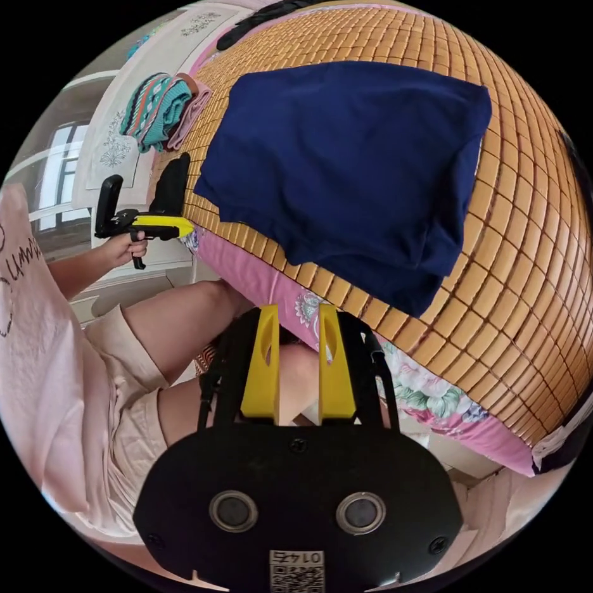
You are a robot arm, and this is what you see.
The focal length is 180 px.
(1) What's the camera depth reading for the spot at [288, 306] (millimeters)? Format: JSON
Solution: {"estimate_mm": 259}
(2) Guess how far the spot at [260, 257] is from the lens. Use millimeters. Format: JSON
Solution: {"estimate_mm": 270}
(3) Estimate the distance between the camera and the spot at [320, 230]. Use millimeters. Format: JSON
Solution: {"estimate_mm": 193}
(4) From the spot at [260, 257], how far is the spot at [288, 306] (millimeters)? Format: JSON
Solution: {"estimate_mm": 89}
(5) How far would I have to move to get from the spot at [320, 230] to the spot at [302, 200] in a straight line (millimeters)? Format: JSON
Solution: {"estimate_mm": 44}
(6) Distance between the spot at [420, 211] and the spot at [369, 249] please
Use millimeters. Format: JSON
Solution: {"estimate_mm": 66}
